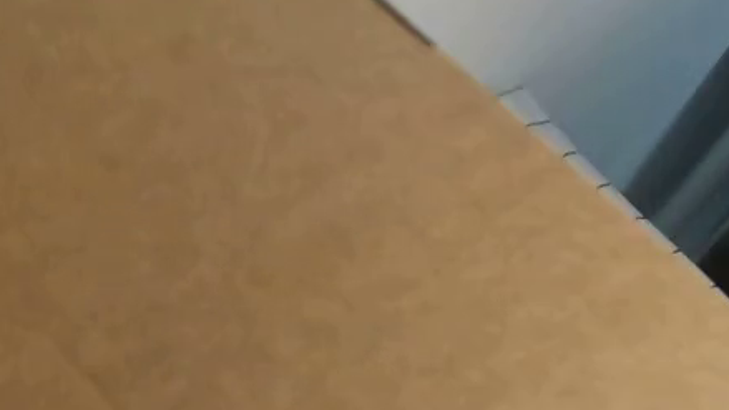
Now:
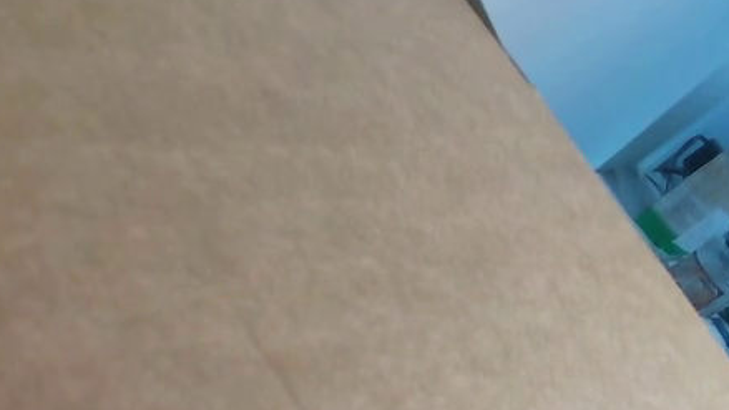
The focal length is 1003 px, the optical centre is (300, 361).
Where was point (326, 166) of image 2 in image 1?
[174, 196]
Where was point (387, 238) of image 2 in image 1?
[236, 241]
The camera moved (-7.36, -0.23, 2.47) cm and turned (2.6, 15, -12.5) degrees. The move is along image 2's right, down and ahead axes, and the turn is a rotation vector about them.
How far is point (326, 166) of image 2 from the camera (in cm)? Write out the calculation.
In image 1: (174, 196)
Lens distortion: small
Corrected for the turn = (174, 196) rotated by (-2.6, -15, 12.5) degrees = (-67, 179)
Shift in x = -67 - 326 = -393 px
Pixels from centre = -67 - 300 = -367 px
Depth = (focal length * move right - pixels from centre * move ahead) / shift = (1003 * (-7.36) - (-367) * 2.47) / (-393) = (-7382.08 - (-906.49)) / (-393) = -6475.59 / (-393) = 16.5 cm
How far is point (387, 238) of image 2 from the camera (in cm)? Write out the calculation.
In image 1: (236, 241)
Lens distortion: small
Corrected for the turn = (236, 241) rotated by (-2.6, -15, 12.5) degrees = (-11, 241)
Shift in x = -11 - 387 = -398 px
Pixels from centre = -11 - 300 = -311 px
Depth = (focal length * move right - pixels from centre * move ahead) / shift = (1003 * (-7.36) - (-311) * 2.47) / (-398) = (-7382.08 - (-768.17)) / (-398) = -6613.91 / (-398) = 16.6 cm
